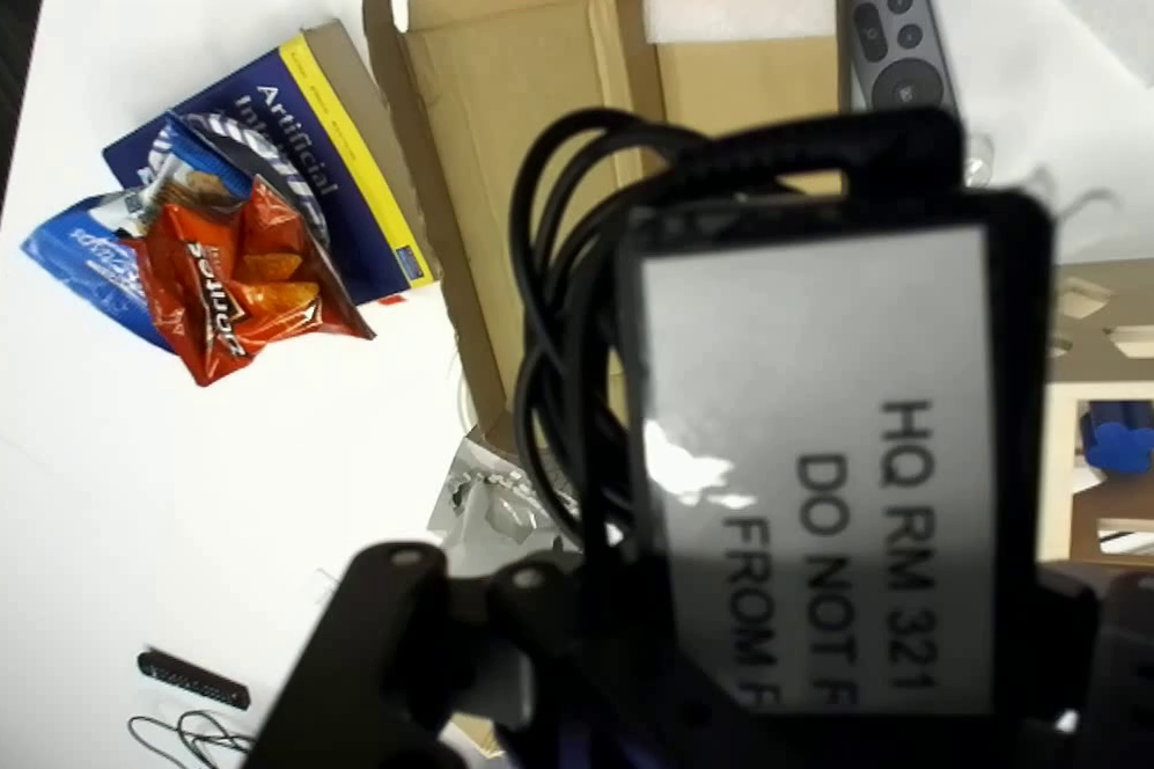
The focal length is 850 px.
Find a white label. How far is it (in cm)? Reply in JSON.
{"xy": [818, 397], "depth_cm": 10.7}
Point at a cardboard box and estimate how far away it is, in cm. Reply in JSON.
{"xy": [494, 65], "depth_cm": 48.6}
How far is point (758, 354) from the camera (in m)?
0.107
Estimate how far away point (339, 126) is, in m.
0.585
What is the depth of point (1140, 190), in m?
0.483
